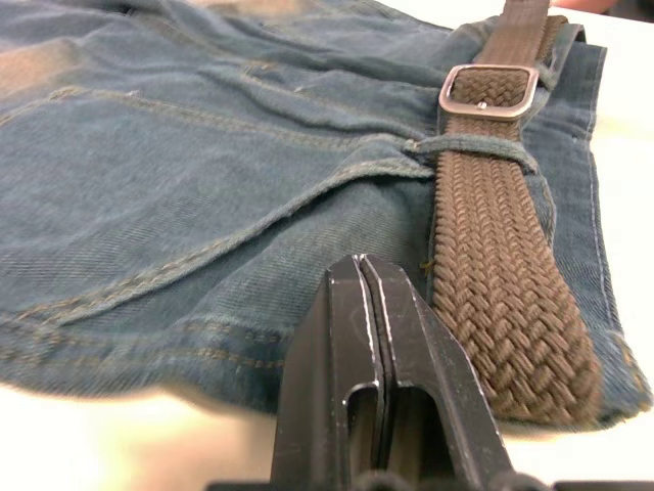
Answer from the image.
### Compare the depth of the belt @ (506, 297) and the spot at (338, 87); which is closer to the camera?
the belt @ (506, 297)

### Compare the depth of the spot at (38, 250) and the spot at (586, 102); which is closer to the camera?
the spot at (38, 250)

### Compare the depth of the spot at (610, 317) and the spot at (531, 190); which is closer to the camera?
the spot at (610, 317)

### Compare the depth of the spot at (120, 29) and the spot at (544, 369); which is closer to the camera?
the spot at (544, 369)

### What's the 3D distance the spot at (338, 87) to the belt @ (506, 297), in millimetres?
164 mm

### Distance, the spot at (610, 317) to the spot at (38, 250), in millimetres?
161 mm

